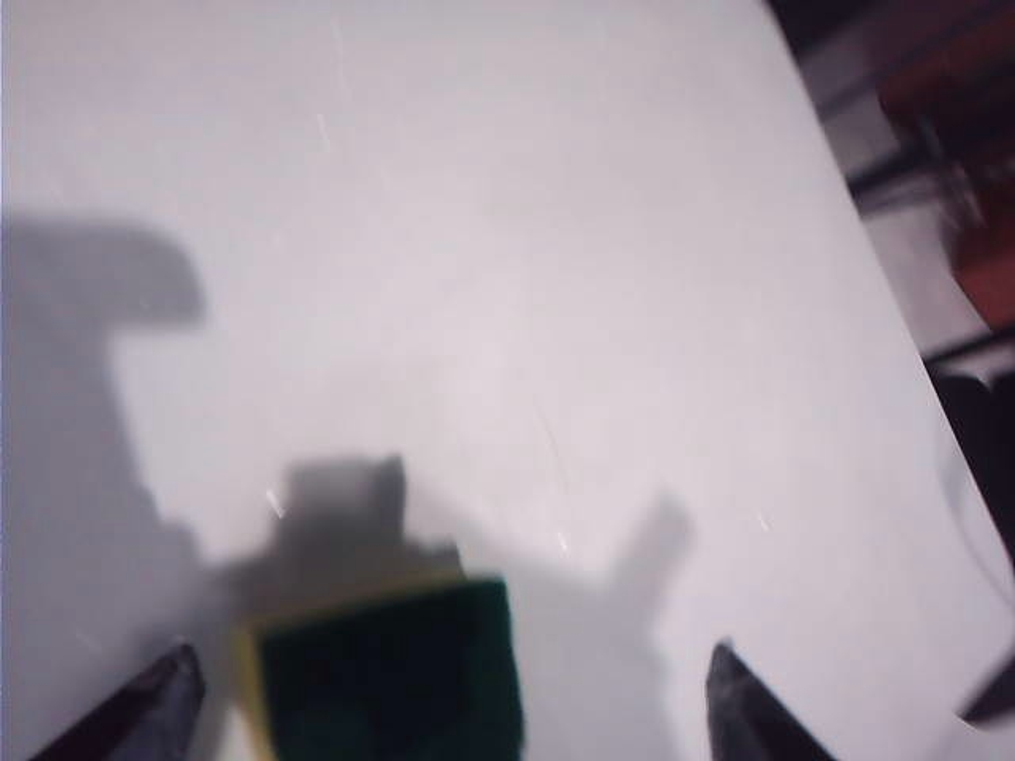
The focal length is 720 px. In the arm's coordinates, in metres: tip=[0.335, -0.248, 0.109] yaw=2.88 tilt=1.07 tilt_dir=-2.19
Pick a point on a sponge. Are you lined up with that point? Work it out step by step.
Sponge: at (389, 682)
Going straight down, the gripper lands at: (265, 694)
Gap right in the picture ≈ 0.029 m
Gap up in the picture ≈ 0.005 m
Picture right, in the arm's axes = (cos(yaw), sin(yaw)) = (cos(2.88), sin(2.88)) = (-0.966, 0.259)
Picture up, in the arm's axes = (-sin(yaw), cos(yaw)) = (-0.259, -0.966)
Move = gap right × picture right + gap up × picture up = 0.029 × (-0.966, 0.259) + 0.005 × (-0.259, -0.966) = (-0.029, 0.003) m
New position = tip + move = (0.335, -0.248) + (-0.029, 0.003) = (0.306, -0.245) m
Length of the move = √((-0.029)² + 0.003²) = 0.029 m
Lined up (within 0.02 m)? 0.029 ≥ 0.02, so no
